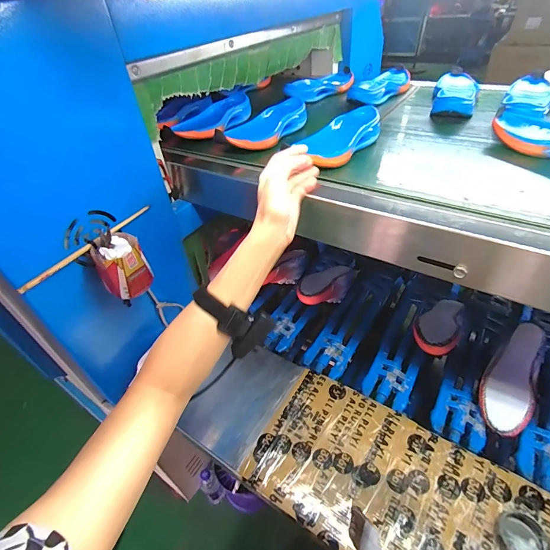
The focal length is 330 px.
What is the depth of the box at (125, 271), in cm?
52.5
